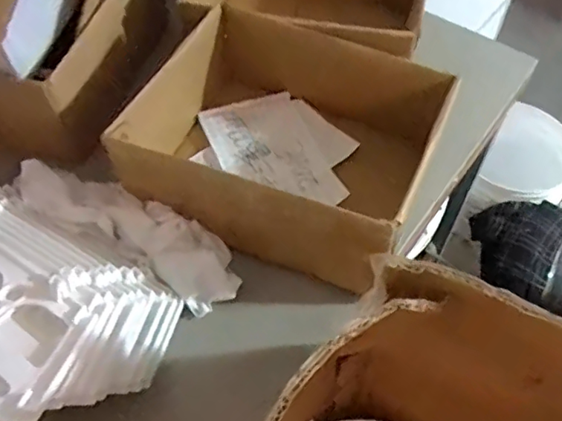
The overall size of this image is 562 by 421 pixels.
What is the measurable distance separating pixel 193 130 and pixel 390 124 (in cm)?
25.1

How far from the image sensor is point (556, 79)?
75.87 inches

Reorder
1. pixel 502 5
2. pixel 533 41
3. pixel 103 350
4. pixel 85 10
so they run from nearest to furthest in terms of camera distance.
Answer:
pixel 103 350 < pixel 85 10 < pixel 502 5 < pixel 533 41

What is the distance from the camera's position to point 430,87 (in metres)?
0.640

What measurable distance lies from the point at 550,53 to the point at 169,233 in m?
2.073

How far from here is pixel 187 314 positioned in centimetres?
57.9

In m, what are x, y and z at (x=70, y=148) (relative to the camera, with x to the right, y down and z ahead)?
(-0.279, -0.083, 0.763)

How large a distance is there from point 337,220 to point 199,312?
0.177 meters

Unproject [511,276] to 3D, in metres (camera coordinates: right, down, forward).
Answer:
(0.390, 0.112, 0.915)

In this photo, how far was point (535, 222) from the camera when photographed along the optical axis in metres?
0.974

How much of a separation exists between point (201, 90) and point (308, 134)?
14.2cm

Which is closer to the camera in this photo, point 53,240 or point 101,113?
point 53,240

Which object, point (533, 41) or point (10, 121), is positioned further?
point (533, 41)

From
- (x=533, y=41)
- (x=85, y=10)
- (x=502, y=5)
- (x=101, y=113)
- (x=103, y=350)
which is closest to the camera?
(x=103, y=350)

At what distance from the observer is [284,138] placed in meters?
0.696

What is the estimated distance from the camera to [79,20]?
0.655 m

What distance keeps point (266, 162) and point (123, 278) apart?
0.226m

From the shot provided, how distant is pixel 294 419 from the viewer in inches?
22.13

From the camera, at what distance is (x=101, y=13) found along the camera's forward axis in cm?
68.9

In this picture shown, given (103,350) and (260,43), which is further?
(260,43)

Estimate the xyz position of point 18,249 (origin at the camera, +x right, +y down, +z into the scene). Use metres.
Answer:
(-0.279, 0.042, 0.619)

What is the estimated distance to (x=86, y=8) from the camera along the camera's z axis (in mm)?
661

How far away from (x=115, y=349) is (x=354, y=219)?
24.0 cm
